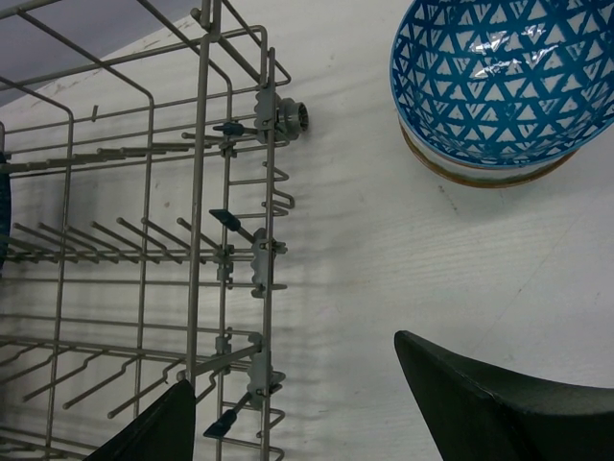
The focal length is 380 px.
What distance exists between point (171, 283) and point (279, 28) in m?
0.23

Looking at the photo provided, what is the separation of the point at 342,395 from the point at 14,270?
0.35 metres

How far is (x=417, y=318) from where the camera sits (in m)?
0.24

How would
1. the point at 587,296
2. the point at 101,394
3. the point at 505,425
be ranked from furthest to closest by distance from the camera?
1. the point at 101,394
2. the point at 587,296
3. the point at 505,425

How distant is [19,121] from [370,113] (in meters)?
0.38

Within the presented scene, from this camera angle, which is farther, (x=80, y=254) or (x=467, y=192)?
(x=80, y=254)

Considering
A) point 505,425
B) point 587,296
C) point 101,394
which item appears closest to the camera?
point 505,425

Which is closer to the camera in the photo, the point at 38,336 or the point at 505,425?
the point at 505,425

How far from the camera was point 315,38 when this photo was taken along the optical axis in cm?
29.4

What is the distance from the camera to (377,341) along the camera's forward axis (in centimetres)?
25.2

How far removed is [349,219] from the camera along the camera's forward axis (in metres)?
0.27

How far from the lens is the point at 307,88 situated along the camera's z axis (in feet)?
0.95

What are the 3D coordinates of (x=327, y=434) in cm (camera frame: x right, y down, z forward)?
(0.9, 13.5, 25.6)

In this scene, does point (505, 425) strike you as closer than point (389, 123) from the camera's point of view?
Yes

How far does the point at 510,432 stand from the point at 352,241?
0.20 meters

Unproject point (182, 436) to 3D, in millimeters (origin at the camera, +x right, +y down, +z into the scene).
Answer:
(-39, 59, 111)

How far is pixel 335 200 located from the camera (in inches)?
10.73

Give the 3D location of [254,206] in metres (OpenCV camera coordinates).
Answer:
(-0.047, -0.023, 0.298)

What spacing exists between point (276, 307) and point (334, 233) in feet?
0.23

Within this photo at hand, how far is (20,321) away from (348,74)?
0.38 m

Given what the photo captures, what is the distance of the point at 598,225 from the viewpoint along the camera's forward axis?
0.22 m

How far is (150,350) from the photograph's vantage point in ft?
1.00

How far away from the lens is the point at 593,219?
22.0 centimetres
